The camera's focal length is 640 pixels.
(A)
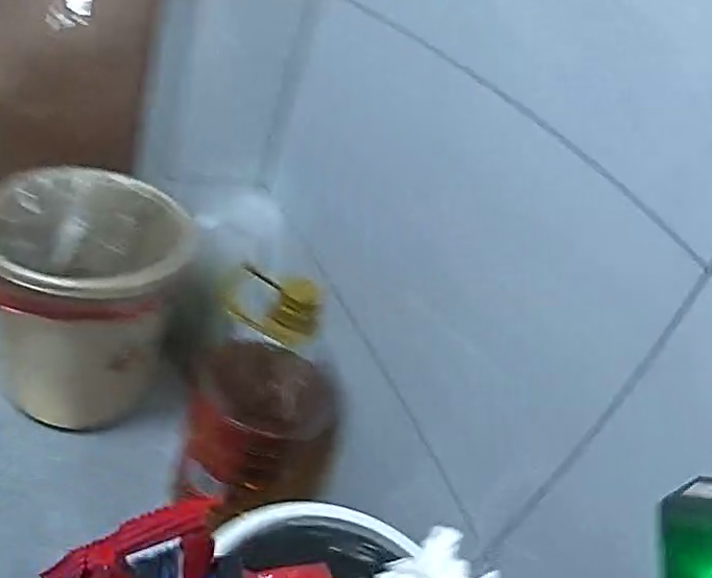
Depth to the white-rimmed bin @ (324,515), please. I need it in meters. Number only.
0.522

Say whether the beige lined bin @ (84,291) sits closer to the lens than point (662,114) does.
No.

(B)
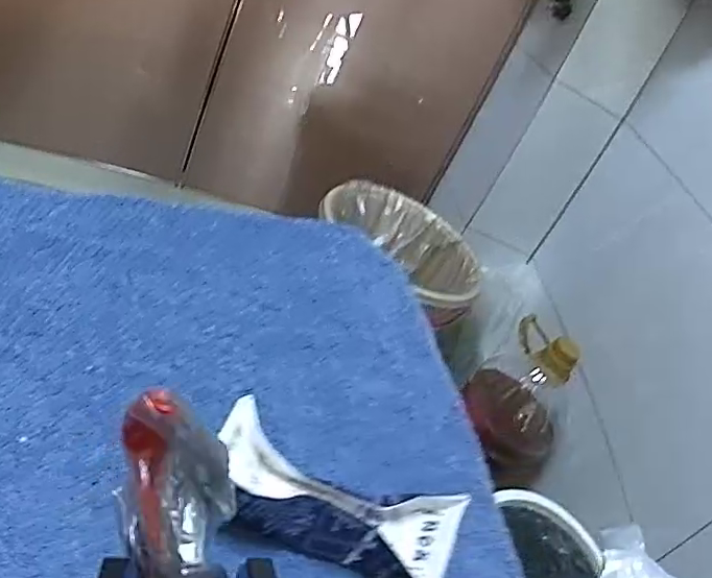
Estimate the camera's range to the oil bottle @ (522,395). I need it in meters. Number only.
0.872

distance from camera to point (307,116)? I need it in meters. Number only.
1.129

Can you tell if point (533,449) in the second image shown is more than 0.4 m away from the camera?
Yes.

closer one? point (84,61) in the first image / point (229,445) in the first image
point (229,445) in the first image

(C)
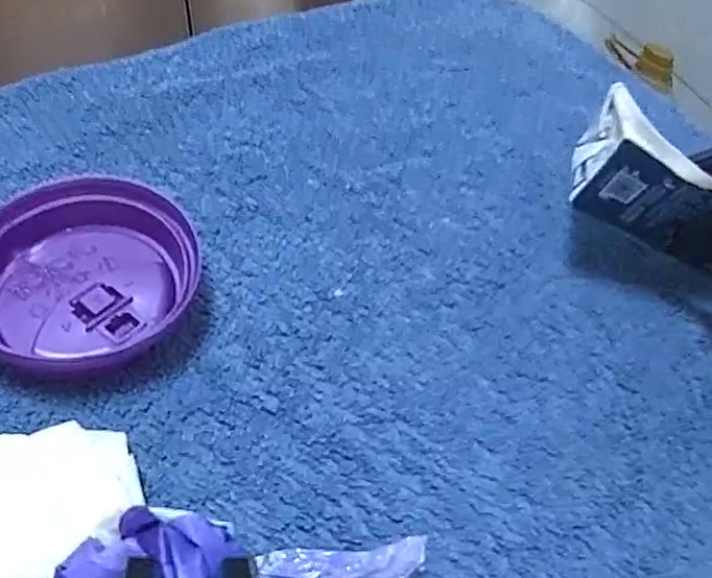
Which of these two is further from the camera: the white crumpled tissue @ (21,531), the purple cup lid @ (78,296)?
purple cup lid

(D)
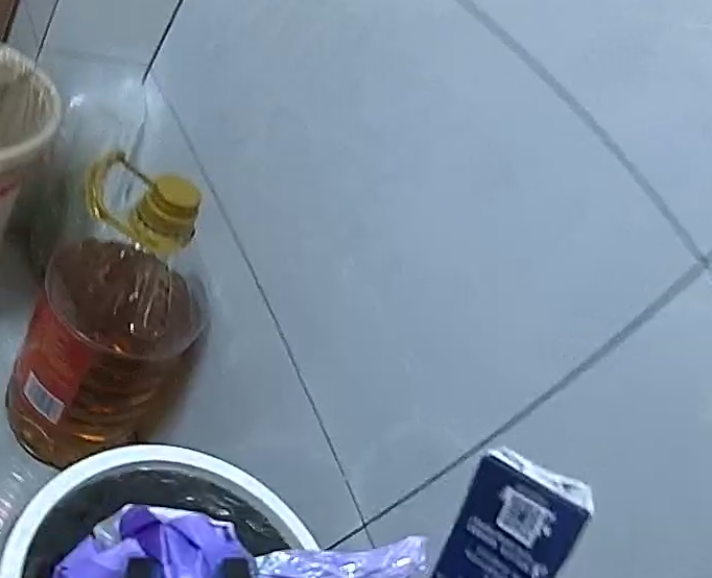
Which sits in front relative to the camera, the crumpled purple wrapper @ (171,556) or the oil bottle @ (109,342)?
crumpled purple wrapper

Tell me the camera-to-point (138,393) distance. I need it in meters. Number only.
0.584

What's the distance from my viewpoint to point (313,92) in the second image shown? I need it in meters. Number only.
1.100

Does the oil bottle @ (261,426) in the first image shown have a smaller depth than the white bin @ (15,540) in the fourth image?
No.

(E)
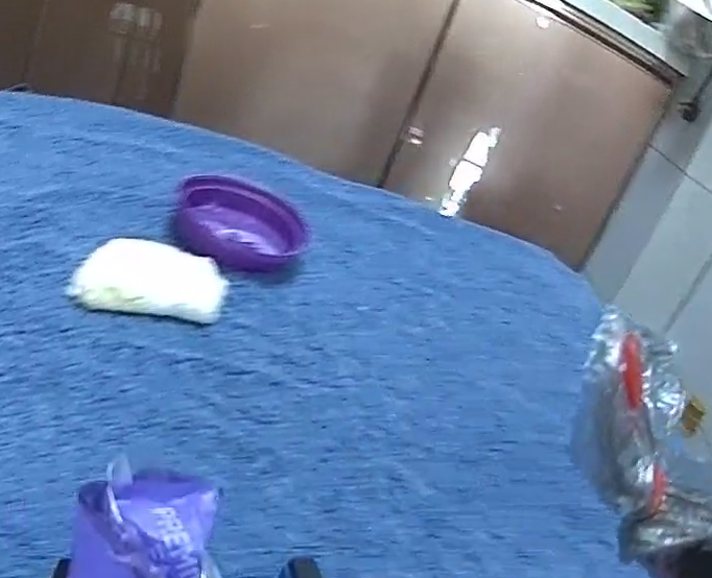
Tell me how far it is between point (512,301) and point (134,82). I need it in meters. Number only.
0.767

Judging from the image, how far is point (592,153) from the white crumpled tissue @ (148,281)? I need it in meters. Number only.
1.120

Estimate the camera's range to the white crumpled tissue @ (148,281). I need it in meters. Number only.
0.301

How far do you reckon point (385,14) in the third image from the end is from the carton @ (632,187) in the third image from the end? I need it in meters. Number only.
0.230

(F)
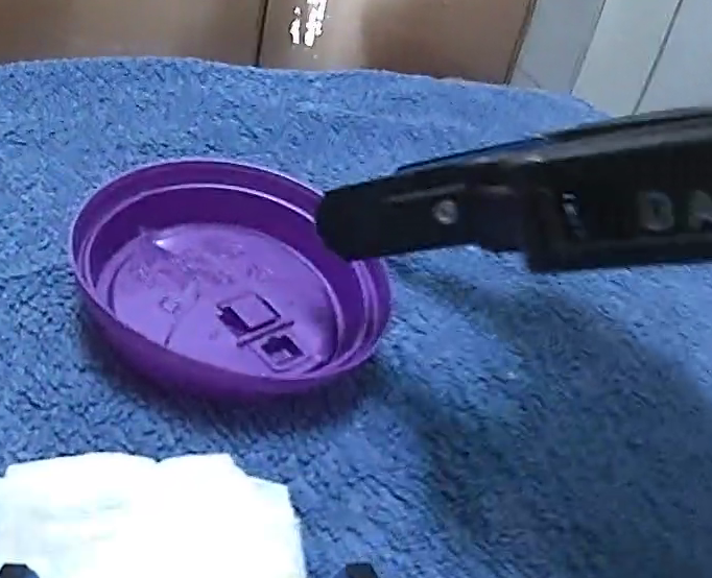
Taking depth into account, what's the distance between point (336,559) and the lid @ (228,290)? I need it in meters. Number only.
0.081

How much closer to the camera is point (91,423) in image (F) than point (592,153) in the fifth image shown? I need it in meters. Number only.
1.076

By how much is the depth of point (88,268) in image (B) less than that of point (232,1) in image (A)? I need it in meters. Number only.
0.359

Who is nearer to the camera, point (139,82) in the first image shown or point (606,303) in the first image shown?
point (606,303) in the first image shown

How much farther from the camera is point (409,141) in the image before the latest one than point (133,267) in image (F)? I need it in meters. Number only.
1.070

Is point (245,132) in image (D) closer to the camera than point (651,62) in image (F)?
Yes.

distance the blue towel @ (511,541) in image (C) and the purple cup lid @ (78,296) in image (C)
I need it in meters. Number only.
0.161

